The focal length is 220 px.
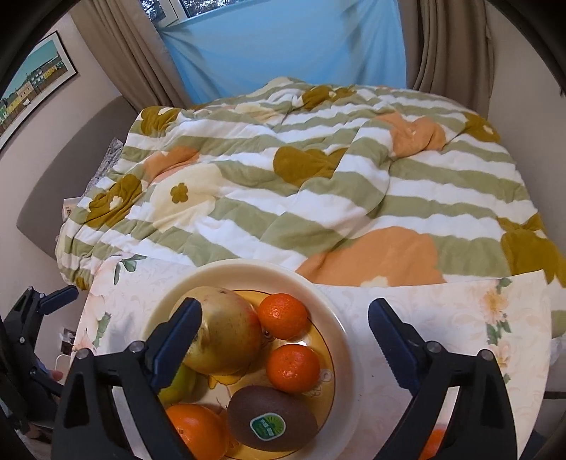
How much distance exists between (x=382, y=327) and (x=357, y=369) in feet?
0.156

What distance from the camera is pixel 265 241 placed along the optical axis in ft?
1.337

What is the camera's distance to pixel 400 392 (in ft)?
0.399

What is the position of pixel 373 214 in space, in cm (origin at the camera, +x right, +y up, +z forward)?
(18.2, 5.6, 41.5)

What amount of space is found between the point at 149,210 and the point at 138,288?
0.465 metres

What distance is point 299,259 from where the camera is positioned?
0.367m

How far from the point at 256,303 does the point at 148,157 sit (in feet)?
2.722

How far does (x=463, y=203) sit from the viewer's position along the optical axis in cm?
36.0

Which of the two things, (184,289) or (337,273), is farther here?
(337,273)

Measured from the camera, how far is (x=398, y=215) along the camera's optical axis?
0.403m

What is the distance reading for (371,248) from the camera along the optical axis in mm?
357

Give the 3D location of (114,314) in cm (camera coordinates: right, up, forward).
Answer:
(-24.4, -10.5, 23.0)

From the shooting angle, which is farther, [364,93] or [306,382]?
[364,93]

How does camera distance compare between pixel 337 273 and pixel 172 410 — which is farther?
pixel 337 273

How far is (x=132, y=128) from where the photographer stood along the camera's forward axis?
29.70 inches

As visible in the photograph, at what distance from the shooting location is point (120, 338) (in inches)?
8.17

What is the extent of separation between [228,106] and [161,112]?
0.321m

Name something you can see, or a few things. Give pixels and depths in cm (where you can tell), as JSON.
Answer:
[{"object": "brown kiwi", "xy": [272, 417], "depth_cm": 10.0}, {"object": "plate", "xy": [339, 329], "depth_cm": 13.5}, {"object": "striped flowered blanket", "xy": [301, 184]}, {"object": "blue sheet", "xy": [283, 46]}]
